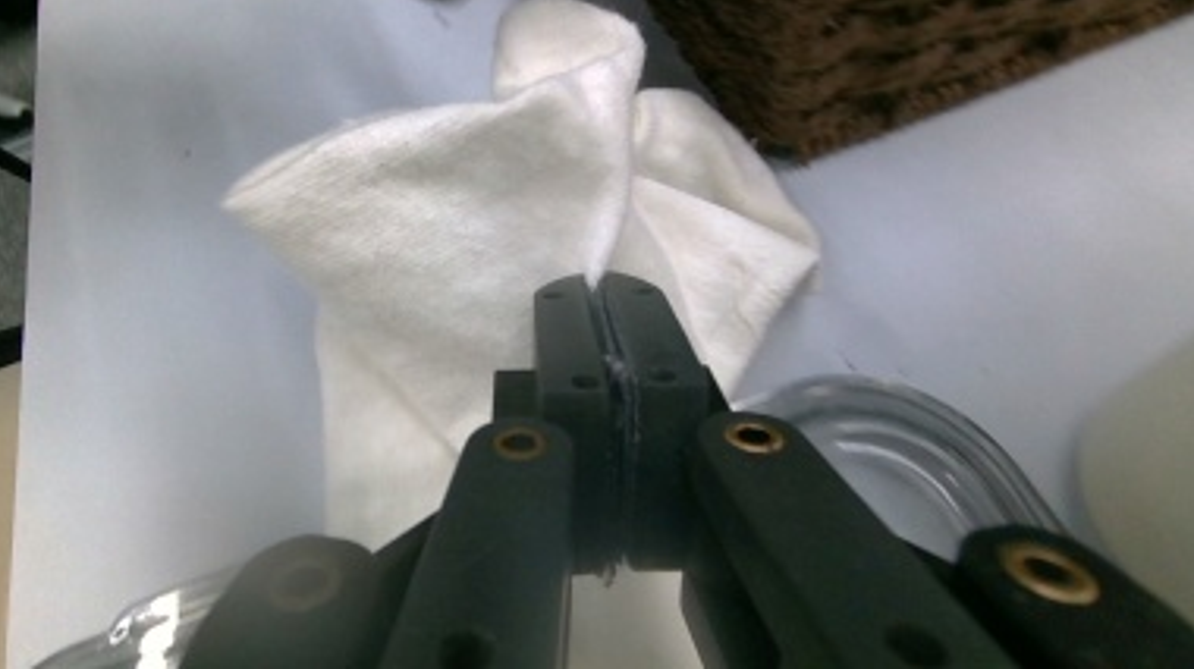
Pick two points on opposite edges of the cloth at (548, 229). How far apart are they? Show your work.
Actual size ≈ 9.7 cm
Edges: (318, 332), (745, 142)
Size in pixels = √((745 − 318)² + (332 − 142)²) = 467 px
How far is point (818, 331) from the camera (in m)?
0.144
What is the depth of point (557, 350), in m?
0.086
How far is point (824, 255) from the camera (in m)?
0.153
